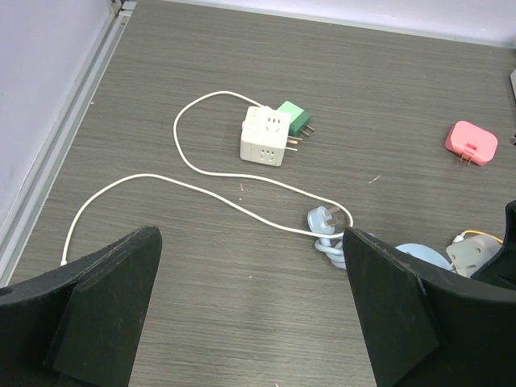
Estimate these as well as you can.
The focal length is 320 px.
(1) Looking at a see-through print of this image from behind, is the white rectangular plug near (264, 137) to the right or left of the pale blue round socket hub?
Solution: right
(2) After rotating the image 360 degrees, does the white rectangular plug appear to the left of the pale blue round socket hub?
Solution: yes
(3) A scanner reads this picture one horizontal line at a time, beginning with the bottom line. Which of the pale blue round socket hub or the white rectangular plug does it reach first?
Solution: the pale blue round socket hub
